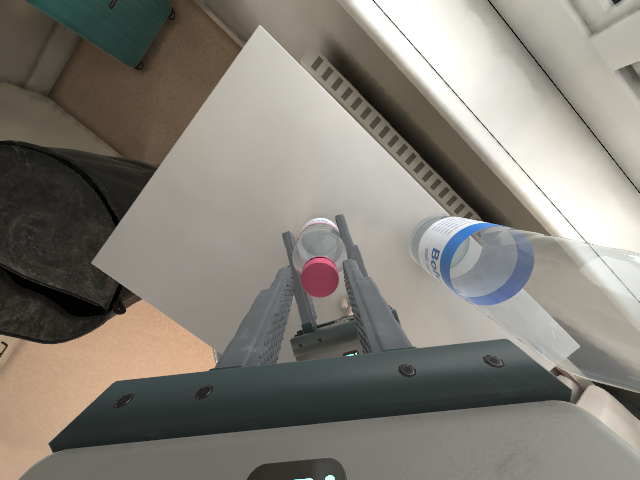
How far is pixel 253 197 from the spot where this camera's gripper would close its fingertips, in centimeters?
23.3

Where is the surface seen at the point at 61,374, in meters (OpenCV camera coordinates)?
(-1.782, 0.927, 1.558)

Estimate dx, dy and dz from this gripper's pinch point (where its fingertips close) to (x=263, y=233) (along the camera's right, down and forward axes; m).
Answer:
(-0.097, -0.044, 0.190)

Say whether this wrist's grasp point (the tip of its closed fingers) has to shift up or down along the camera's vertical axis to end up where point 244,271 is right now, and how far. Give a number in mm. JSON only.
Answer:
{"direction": "down", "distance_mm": 25}

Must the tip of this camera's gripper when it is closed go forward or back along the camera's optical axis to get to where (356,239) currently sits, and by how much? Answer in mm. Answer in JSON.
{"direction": "forward", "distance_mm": 194}

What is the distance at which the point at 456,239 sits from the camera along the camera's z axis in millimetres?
276

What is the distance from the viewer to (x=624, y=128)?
370 mm

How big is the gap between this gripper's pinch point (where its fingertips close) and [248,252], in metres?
0.23

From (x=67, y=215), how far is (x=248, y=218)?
1.742 feet

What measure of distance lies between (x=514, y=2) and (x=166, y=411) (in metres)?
0.60

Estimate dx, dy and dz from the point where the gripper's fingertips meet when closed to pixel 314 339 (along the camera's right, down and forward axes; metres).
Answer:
(-0.005, 0.084, 0.058)

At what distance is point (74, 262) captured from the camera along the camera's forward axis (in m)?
0.58

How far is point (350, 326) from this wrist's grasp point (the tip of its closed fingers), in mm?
95

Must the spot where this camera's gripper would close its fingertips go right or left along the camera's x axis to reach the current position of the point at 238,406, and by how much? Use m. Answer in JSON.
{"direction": "left", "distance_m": 0.020}

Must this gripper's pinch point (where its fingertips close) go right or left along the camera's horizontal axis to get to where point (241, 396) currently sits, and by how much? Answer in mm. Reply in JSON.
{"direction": "left", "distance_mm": 20}

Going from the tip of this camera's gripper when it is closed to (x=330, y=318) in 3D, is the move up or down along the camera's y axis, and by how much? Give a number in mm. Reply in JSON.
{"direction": "down", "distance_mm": 118}

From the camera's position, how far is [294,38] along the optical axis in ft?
2.22

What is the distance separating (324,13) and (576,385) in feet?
4.90

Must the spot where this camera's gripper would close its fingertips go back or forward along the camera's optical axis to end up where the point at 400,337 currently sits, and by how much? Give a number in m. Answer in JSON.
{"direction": "back", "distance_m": 0.113}

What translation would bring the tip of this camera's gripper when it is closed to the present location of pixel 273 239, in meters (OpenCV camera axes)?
(-0.080, -0.033, 0.192)
